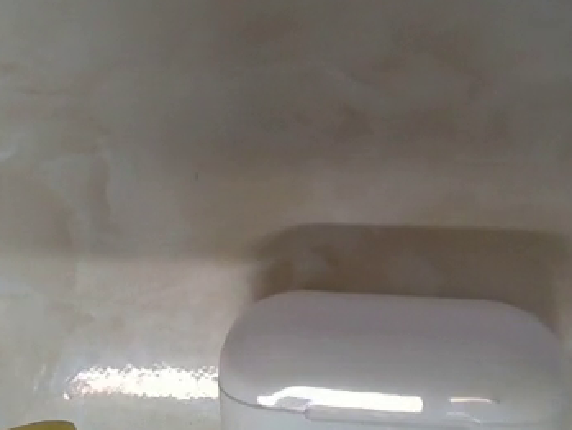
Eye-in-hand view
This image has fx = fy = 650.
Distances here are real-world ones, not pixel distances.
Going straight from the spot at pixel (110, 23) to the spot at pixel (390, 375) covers 3.0 in.
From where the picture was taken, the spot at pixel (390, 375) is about 4.1 in away.
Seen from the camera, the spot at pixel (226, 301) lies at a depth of 4.9 in.
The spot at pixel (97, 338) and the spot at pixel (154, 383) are 0.6 in apart.
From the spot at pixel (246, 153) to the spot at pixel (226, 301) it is 1.1 in.
